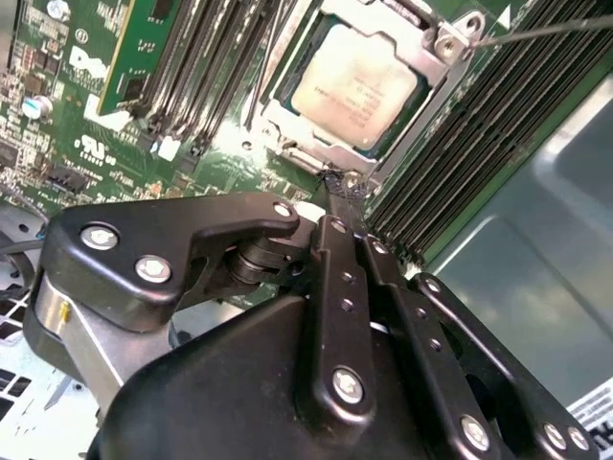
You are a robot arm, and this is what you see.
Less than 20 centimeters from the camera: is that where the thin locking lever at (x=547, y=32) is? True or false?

true

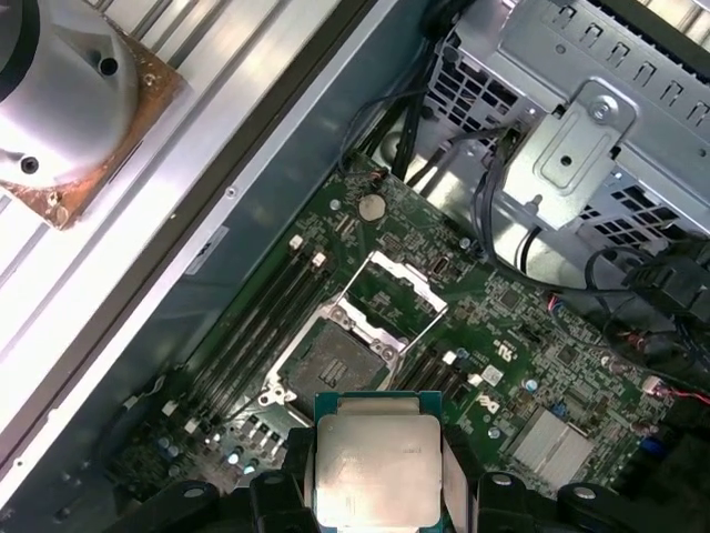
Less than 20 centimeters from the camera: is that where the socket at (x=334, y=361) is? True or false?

false

